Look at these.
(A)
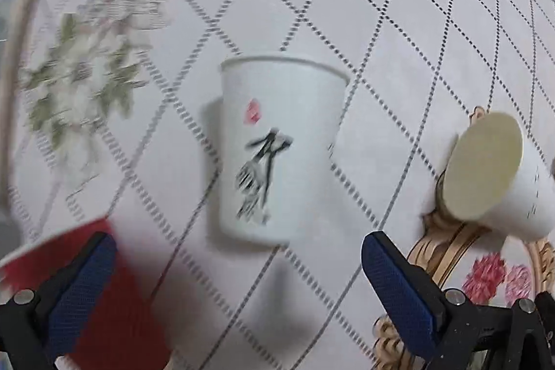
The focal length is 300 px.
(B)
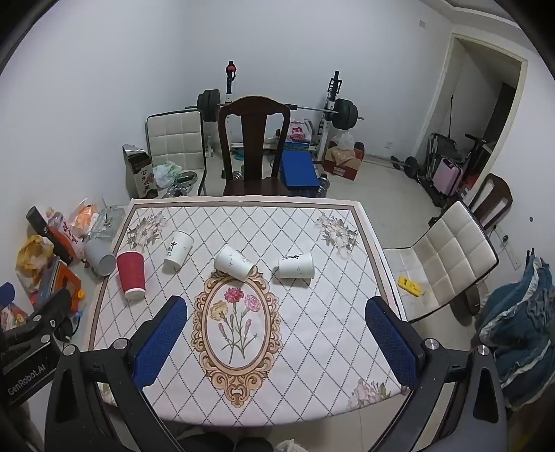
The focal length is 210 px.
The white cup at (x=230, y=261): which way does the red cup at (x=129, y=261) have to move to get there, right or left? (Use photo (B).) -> right
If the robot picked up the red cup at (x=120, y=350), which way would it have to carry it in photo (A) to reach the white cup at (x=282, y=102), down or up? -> up
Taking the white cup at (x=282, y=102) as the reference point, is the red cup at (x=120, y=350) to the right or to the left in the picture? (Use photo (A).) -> left
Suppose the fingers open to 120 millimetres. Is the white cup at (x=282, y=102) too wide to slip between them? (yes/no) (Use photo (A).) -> no
